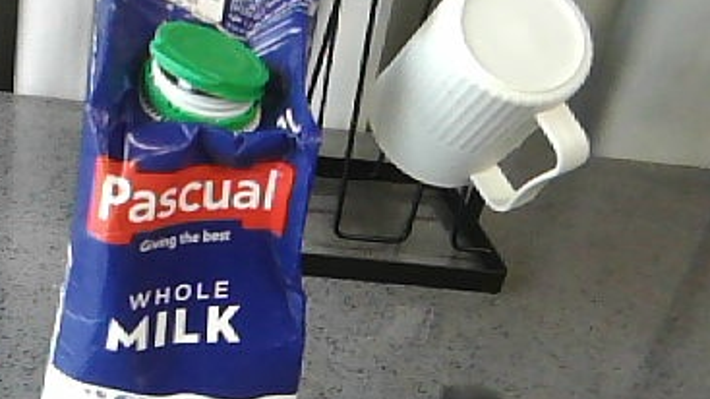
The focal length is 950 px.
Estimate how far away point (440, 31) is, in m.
0.446
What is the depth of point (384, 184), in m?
0.617
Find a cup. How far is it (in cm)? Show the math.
Pixel: (492, 68)
Endpoints: (427, 183), (576, 5)
Size in pixels = √((576 − 427)² + (183 − 5)²) = 232 px
Physical size ≈ 11.4 cm
Distance = focal length × physical size / size in pixels = 950 × 11.4 / 232 = 46.7 cm
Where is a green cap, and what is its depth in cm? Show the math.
Pixel: (194, 53)
Endpoints: (155, 33), (264, 88)
Size in pixels = √((264 − 155)² + (88 − 33)²) = 122 px
Physical size ≈ 3.0 cm
Distance = focal length × physical size / size in pixels = 950 × 3.0 / 122 = 23.4 cm
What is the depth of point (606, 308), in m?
0.532
